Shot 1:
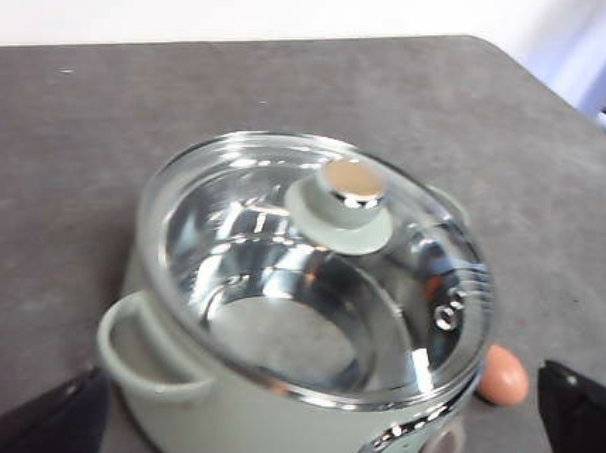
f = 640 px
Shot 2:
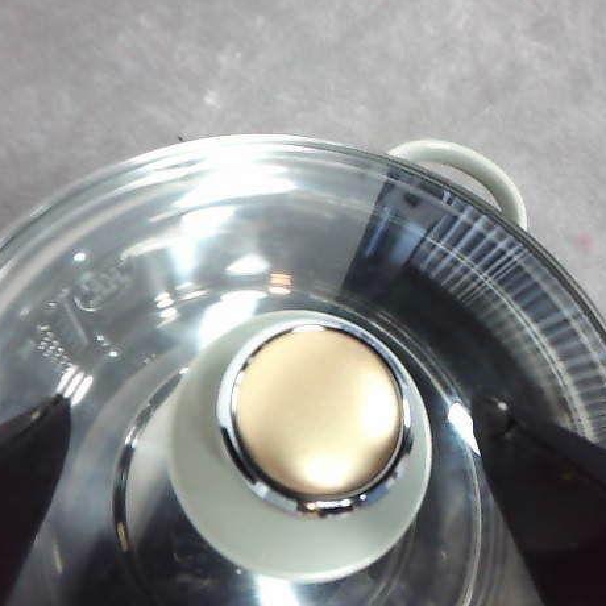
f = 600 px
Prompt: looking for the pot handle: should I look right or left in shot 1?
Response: left

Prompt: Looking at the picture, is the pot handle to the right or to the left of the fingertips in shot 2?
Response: right

